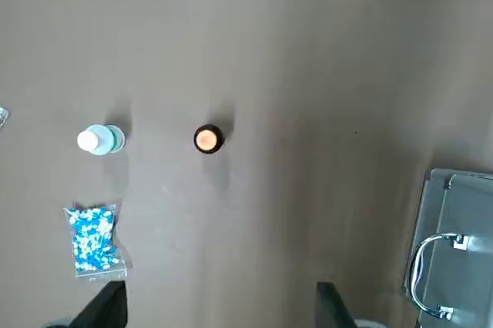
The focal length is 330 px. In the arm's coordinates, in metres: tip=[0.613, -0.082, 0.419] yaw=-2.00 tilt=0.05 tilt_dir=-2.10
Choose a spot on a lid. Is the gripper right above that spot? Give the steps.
Lid: at (87, 139)
Spot straight below the gripper: (227, 180)
Offset right in the picture ≈ -0.197 m
Offset up in the picture ≈ 0.072 m
Picture right, in the arm's axes = (cos(yaw), sin(yaw)) = (cos(-2.00), sin(-2.00)) = (-0.416, -0.909)
Picture up, in the arm's axes = (-sin(yaw), cos(yaw)) = (0.909, -0.416)
Move = offset right × picture right + offset up × picture up = -0.197 × (-0.416, -0.909) + 0.072 × (0.909, -0.416) = (0.147, 0.149) m
Goal = tip + move = (0.613, -0.082) + (0.147, 0.149) = (0.760, 0.067) m
Distance to move = √(0.147² + 0.149²) = 0.209 m
Lined up (within 0.02 m)? 0.209 ≥ 0.02, so no
